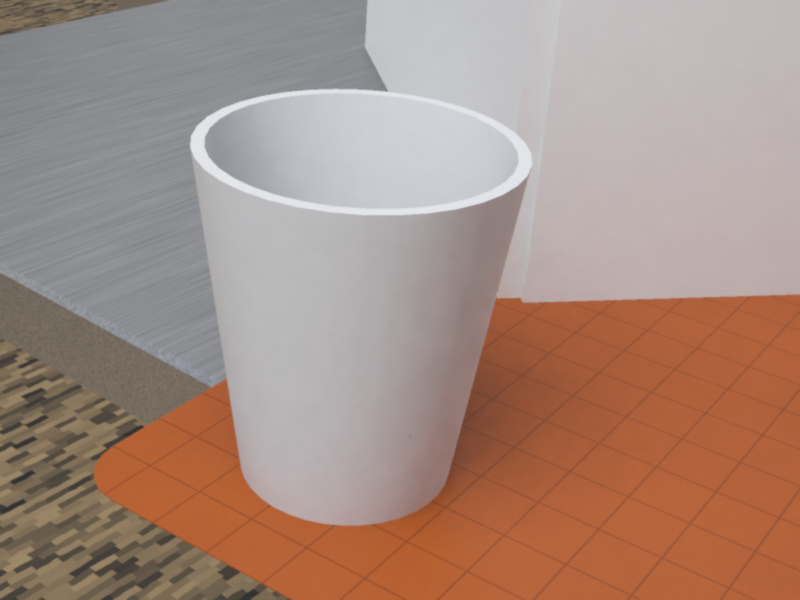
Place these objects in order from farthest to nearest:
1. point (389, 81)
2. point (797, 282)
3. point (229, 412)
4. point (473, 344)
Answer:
point (389, 81)
point (797, 282)
point (229, 412)
point (473, 344)

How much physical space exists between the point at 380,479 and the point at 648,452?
83 millimetres

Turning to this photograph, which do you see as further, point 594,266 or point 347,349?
point 594,266

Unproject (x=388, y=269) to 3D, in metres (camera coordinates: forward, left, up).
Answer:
(0.256, 0.002, 0.006)

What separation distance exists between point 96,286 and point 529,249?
0.138 meters

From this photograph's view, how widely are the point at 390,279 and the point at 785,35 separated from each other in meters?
0.184

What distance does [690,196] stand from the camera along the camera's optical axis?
1.303 ft

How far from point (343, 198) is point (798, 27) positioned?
0.511ft

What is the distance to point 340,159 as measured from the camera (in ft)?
1.041

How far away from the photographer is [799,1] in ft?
1.221

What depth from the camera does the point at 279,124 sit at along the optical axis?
30.7cm

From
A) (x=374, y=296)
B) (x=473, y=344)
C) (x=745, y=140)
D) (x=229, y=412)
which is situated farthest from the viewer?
(x=745, y=140)

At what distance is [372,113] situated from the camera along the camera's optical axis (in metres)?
0.314

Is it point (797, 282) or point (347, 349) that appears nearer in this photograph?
point (347, 349)

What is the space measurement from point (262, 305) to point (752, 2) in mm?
190

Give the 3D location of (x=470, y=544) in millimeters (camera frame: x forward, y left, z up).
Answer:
(295, -17, -58)

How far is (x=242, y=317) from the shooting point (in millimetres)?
275

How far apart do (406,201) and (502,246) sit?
0.169 feet

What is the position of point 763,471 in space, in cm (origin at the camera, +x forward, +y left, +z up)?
(32.9, -9.6, -4.5)

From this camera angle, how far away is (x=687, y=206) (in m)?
0.399

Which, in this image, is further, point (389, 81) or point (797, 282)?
point (389, 81)

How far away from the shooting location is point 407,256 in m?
0.255

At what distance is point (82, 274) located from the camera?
1.322ft
